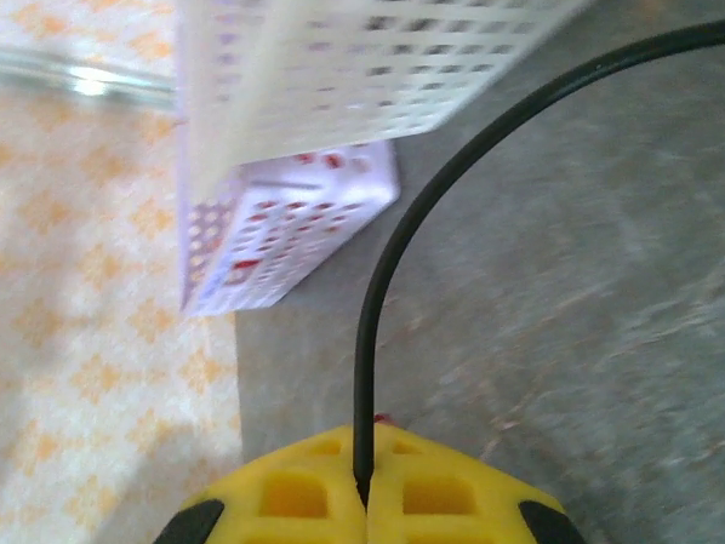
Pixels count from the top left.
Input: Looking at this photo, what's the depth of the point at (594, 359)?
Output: The photo places the point at (594, 359) at a depth of 145 mm.
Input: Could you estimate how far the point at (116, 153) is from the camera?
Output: The point at (116, 153) appears at a camera distance of 661 mm.
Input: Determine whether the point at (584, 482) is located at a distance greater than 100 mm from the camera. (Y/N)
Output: Y
